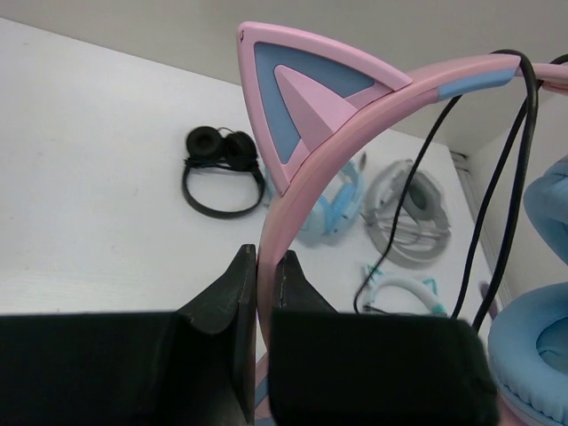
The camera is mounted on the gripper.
- dist the cat ear at column 302, row 98 to the headband at column 307, row 182, in cm?
- 2.6 cm
- Guess how far the cat ear at column 302, row 98 is from the lens. [cm]
- 10.4 cm
- Between the spot at column 235, row 24 and the headband at column 307, row 182, which is further from where the shot was taken?
- the spot at column 235, row 24
- Along the viewing direction, how far away is the spot at column 224, row 314, in cm?
- 7.6 cm
- Can you tell how far the spot at column 27, row 84 is from the camera, in cm?
- 59.0 cm
